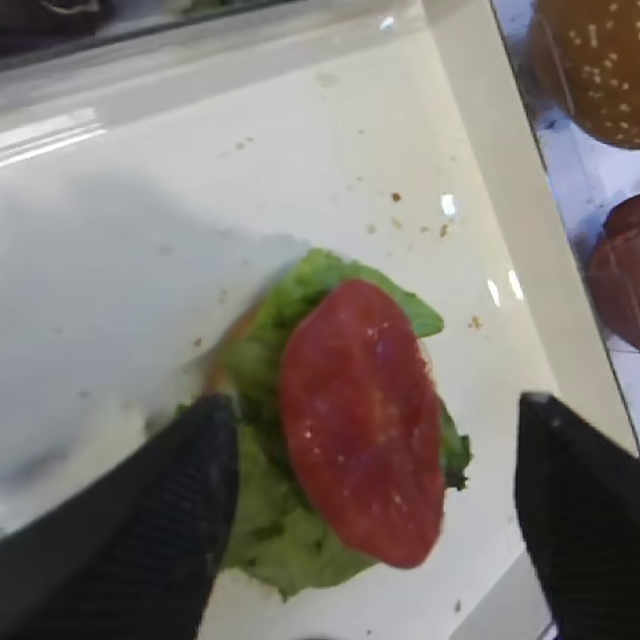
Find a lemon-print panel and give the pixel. no lemon-print panel in this image
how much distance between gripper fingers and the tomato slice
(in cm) around 5.4 centimeters
